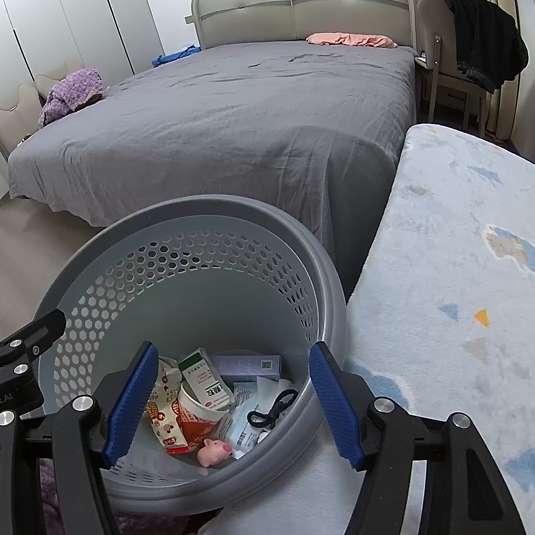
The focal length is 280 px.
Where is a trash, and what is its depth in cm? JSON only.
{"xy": [214, 401], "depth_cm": 34.1}
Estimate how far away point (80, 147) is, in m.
0.573
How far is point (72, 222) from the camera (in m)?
1.280
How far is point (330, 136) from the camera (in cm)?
28.8
